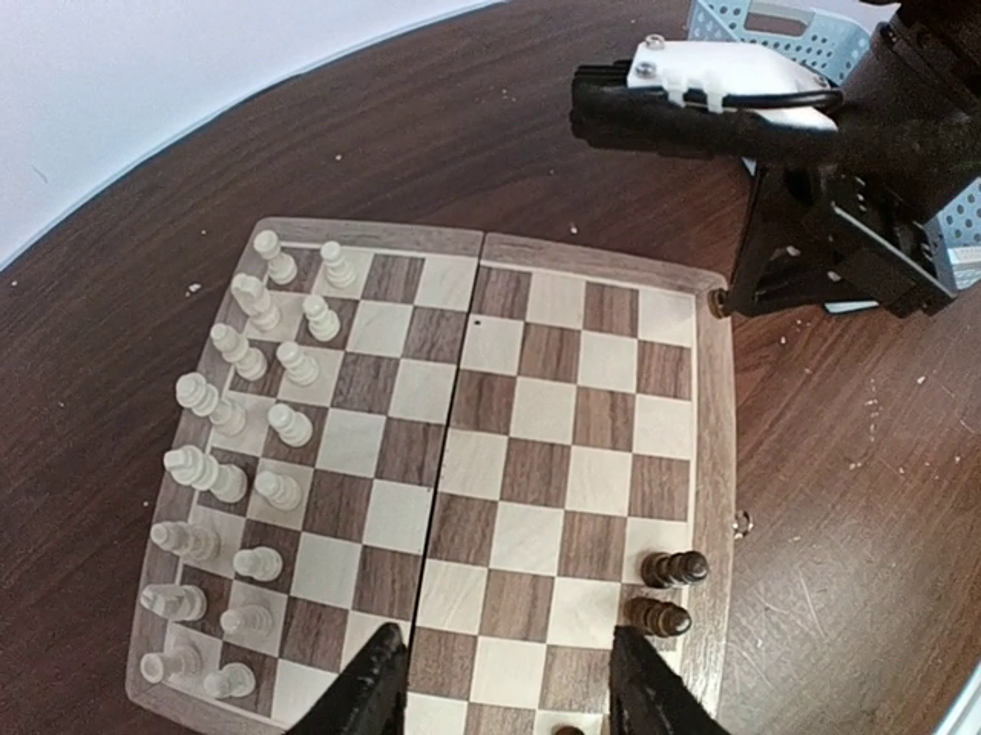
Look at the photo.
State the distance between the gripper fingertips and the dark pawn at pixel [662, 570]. 12.5 centimeters.
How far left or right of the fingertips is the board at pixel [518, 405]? Right by 0.4 centimeters.
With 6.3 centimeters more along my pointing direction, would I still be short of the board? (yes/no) Yes.
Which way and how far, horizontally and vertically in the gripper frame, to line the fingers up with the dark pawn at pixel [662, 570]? Right by 6.4 centimeters, then down by 6.6 centimeters.
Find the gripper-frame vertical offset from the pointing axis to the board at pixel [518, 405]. Down by 2.4 centimeters.
